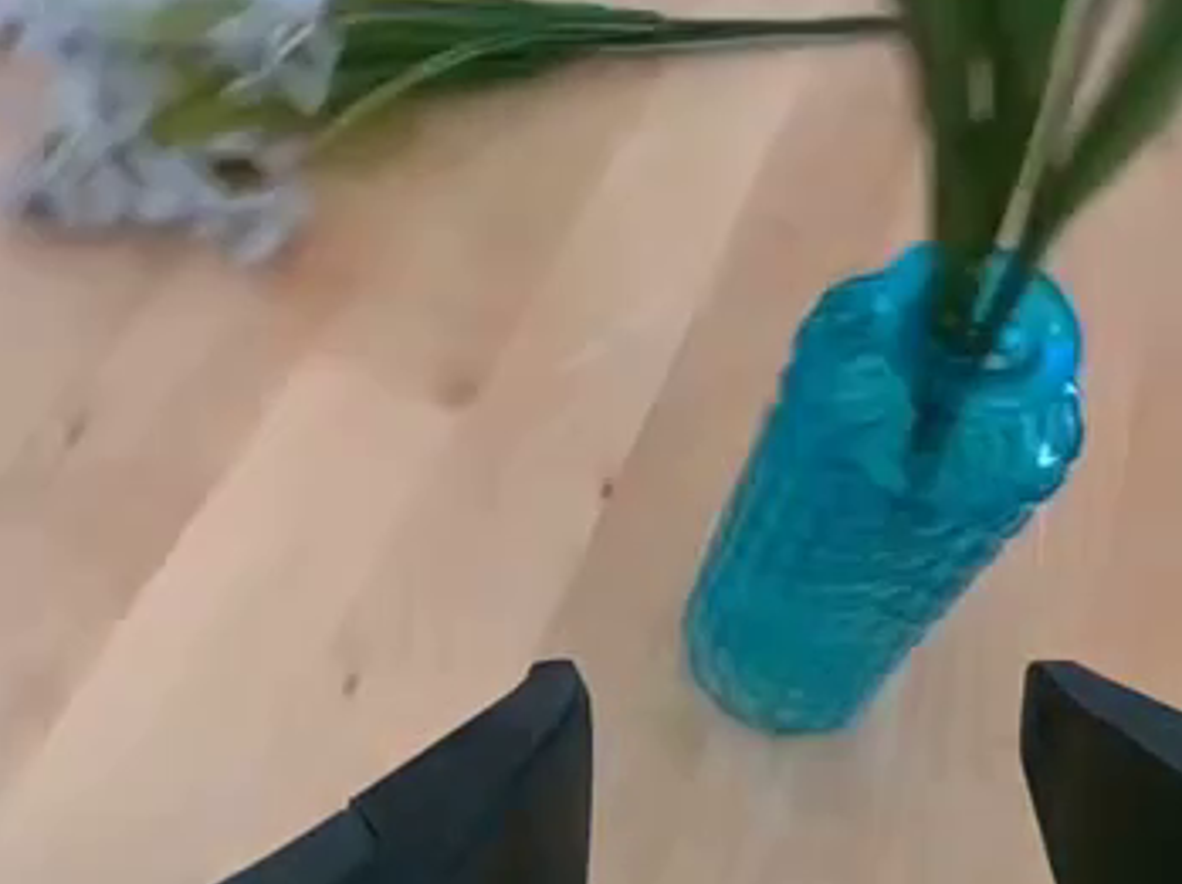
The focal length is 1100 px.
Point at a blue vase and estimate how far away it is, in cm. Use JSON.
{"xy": [916, 452], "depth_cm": 19.1}
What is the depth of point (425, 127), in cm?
35.7
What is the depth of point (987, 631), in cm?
30.5
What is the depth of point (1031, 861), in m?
0.28
